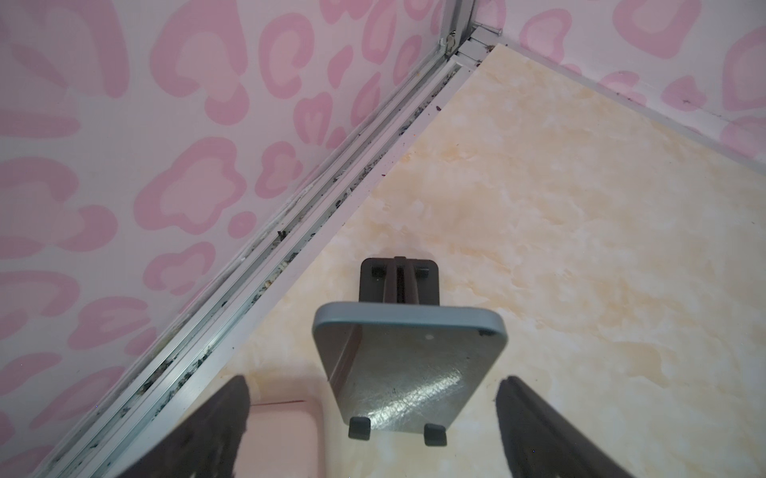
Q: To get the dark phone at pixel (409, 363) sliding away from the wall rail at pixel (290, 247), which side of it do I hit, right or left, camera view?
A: Left
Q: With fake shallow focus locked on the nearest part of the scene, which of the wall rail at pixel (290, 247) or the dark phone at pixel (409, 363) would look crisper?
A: The dark phone
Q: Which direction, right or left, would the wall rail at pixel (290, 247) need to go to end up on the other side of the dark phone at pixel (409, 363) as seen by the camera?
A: Right
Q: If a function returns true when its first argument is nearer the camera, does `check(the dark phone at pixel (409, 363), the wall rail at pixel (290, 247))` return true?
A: Yes
